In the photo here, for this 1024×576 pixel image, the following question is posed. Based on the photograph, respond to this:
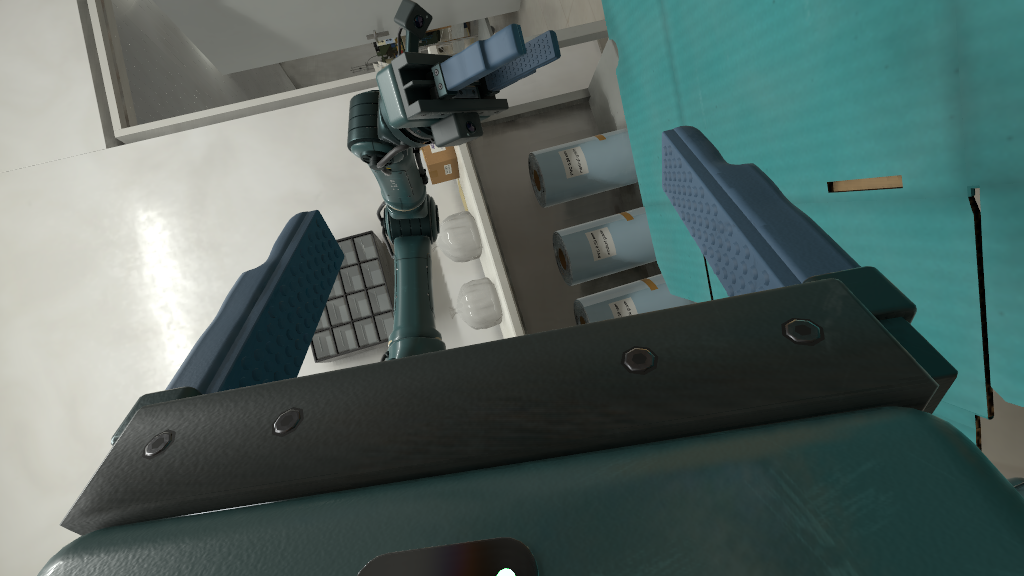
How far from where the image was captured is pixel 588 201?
1.874 meters

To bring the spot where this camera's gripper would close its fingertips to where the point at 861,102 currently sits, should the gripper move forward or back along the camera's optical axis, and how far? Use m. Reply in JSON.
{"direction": "forward", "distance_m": 0.020}

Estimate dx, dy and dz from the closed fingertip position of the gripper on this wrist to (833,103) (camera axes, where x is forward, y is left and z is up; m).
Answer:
(0.031, -0.135, 0.044)

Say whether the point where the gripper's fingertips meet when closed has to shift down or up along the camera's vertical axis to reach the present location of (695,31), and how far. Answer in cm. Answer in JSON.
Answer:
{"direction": "up", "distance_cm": 11.0}

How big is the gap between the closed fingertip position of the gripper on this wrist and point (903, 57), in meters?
0.145

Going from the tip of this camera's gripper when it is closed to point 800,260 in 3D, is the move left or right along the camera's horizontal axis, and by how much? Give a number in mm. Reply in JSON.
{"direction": "right", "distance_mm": 60}

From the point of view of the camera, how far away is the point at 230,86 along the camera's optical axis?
5.700m

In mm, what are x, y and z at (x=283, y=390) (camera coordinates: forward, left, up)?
(71, 35, -16)

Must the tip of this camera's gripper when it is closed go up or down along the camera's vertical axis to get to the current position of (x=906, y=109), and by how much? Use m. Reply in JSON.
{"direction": "up", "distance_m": 0.031}

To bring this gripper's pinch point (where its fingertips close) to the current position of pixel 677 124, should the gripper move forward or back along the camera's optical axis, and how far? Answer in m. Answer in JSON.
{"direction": "forward", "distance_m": 0.140}

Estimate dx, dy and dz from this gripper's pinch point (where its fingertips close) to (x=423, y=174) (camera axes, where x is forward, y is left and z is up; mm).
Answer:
(489, 117, 130)

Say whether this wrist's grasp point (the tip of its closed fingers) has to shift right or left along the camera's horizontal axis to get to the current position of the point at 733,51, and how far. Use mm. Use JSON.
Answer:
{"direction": "right", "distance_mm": 117}

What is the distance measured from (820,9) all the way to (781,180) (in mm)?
71

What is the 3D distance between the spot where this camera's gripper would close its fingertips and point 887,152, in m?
0.146

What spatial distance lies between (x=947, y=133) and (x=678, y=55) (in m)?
0.157

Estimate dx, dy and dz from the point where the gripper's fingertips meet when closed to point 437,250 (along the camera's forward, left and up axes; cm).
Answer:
(164.7, 28.7, 11.9)

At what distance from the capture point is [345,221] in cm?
178.6

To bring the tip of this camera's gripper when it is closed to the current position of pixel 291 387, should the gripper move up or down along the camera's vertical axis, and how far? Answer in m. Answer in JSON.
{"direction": "down", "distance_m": 0.045}

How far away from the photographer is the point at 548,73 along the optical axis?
1.945 metres

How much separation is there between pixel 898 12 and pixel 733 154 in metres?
0.099
